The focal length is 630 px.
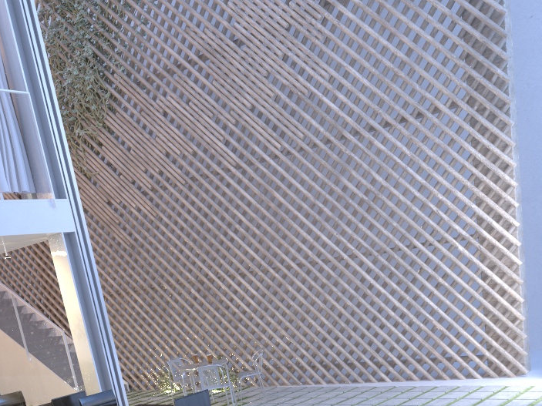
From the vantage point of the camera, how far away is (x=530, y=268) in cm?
488

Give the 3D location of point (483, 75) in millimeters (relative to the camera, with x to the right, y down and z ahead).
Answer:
(1254, -704, 4198)

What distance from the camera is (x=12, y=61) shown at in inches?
146

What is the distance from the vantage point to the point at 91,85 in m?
6.05

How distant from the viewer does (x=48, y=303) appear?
662 centimetres

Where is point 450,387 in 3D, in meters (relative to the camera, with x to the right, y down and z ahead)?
(1.13, 1.09, 3.84)

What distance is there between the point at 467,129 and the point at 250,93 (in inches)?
64.7

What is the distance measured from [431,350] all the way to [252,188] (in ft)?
5.95

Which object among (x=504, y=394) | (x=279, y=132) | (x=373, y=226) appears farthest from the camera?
(x=279, y=132)

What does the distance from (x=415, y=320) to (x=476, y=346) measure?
46 centimetres

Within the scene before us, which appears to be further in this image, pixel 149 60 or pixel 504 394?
pixel 149 60

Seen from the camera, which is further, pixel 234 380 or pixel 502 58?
pixel 234 380

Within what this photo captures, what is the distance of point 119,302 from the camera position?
6.10 m

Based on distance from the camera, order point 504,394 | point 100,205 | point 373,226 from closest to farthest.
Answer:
point 504,394 → point 373,226 → point 100,205

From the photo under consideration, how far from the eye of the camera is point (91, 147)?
20.3ft

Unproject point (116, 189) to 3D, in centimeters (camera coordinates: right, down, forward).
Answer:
(-131, -8, 595)

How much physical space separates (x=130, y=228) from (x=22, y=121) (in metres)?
2.24

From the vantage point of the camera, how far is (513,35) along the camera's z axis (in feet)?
16.6

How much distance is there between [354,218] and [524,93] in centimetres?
153

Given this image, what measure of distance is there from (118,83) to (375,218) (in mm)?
2503

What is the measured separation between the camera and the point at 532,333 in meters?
4.84

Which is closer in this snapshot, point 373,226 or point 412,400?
point 412,400

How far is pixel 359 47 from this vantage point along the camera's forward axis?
4.66 m
